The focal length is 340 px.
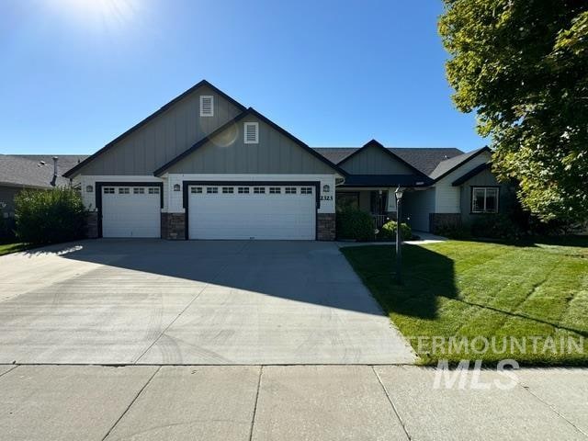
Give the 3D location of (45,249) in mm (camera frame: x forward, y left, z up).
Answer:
(12570, 9209, -1072)

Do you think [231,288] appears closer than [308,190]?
Yes

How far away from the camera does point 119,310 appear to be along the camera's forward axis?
5504 mm

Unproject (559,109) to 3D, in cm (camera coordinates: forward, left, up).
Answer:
(576, -451, 188)

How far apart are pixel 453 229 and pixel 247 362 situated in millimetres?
16977

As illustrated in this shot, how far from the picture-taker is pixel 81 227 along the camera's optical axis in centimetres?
1538

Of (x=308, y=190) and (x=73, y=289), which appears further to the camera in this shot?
(x=308, y=190)

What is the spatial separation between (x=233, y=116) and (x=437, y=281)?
13.2 metres

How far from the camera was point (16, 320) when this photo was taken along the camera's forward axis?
200 inches

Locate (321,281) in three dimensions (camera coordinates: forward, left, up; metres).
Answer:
(7.41, -0.59, -1.33)

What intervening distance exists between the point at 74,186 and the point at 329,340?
17.1 meters

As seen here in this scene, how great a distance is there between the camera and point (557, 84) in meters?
6.08

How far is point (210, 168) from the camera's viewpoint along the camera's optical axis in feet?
48.7

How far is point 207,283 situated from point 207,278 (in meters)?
0.43

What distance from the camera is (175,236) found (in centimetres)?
1491

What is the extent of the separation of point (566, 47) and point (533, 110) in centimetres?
140

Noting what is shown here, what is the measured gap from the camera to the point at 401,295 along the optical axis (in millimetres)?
6180

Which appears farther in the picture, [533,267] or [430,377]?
[533,267]

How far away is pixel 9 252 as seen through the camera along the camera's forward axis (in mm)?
11945

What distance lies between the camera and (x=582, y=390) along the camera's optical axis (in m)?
3.18

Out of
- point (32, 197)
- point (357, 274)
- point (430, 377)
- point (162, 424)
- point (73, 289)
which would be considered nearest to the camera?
point (162, 424)

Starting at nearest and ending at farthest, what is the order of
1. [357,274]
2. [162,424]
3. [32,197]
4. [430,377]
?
[162,424] → [430,377] → [357,274] → [32,197]

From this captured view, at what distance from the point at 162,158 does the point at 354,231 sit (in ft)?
31.8
